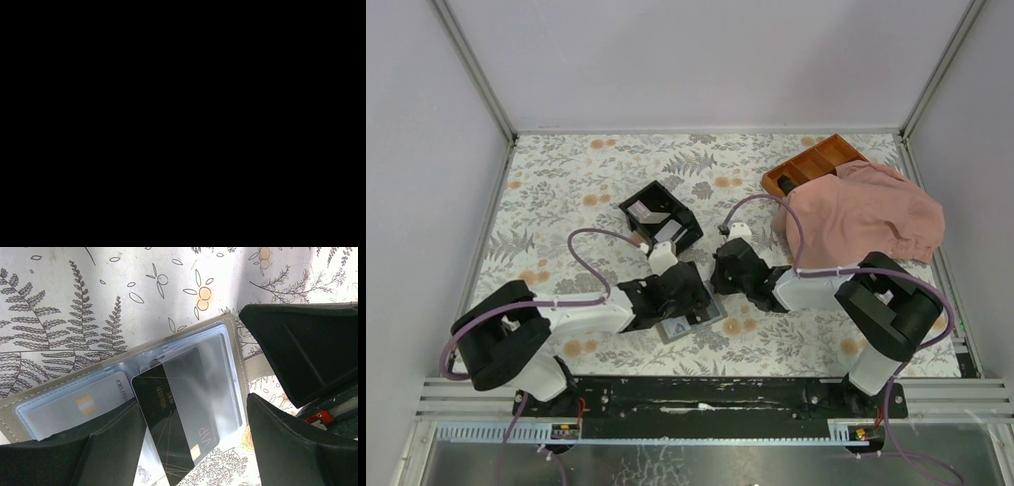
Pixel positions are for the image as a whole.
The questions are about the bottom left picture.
Do you know how far the fingertips are from the dark card @ <176, 413>?
Answer: 19 mm.
How distant is the pale card @ <84, 405> from the gripper fingertips?
Answer: 72 mm.
